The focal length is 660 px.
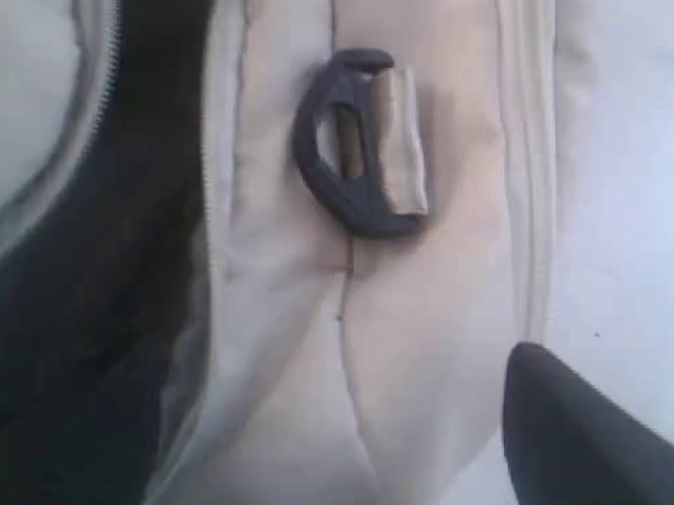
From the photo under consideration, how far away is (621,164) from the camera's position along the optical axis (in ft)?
1.199

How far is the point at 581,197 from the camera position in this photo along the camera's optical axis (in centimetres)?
35.7

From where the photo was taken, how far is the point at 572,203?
35.6 centimetres

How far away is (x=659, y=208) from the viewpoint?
0.360 metres

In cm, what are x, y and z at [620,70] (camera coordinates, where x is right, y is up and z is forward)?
(16.4, 10.5, 38.3)

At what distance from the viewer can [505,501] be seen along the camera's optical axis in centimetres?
30.6

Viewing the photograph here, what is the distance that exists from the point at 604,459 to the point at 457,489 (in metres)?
0.232

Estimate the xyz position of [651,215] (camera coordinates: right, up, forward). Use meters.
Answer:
(0.167, 0.020, 0.358)

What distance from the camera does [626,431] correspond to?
0.294 ft

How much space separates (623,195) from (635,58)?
0.291 ft

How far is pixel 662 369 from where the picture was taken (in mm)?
334

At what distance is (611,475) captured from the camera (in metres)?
0.085

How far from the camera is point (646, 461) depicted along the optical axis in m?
0.086

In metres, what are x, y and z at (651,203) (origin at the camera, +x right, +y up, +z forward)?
(0.168, 0.027, 0.360)
